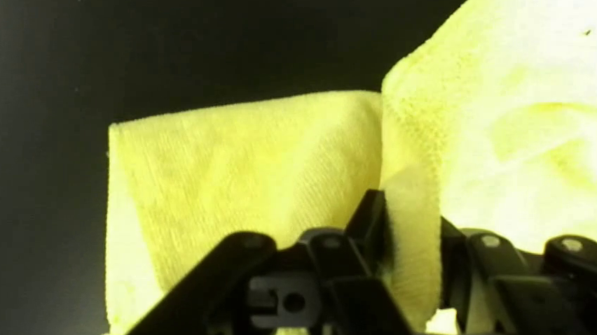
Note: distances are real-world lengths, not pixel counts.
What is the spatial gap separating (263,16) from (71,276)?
0.165 metres

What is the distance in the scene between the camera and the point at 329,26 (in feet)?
0.848

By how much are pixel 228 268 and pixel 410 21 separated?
0.193 m

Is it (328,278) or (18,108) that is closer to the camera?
(328,278)

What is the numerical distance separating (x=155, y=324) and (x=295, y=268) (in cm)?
3.6

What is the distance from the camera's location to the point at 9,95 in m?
0.242

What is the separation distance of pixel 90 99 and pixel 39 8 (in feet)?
0.154

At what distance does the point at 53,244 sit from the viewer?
260 mm

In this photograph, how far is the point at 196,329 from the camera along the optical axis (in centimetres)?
9.7

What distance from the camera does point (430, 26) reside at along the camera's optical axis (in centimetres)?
26.6

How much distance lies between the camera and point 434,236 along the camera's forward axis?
14.9cm

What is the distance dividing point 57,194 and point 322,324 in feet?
0.658

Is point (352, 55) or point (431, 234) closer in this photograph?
point (431, 234)

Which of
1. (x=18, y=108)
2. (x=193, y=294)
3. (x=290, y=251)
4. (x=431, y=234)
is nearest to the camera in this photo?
(x=193, y=294)

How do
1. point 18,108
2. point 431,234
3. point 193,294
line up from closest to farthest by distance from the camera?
point 193,294, point 431,234, point 18,108

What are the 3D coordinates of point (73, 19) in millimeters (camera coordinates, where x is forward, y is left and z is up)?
(239, 106, 70)

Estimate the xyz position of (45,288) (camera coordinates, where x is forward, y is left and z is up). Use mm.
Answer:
(264, 129, -62)

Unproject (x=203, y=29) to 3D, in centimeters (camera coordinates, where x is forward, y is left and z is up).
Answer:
(24.9, 4.7, 6.8)

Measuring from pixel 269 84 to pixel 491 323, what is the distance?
0.173 meters

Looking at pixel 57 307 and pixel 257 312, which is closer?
pixel 257 312

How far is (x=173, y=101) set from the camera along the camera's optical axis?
25.4 cm

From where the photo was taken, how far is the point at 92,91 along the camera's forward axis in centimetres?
24.7

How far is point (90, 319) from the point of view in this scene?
0.889 ft
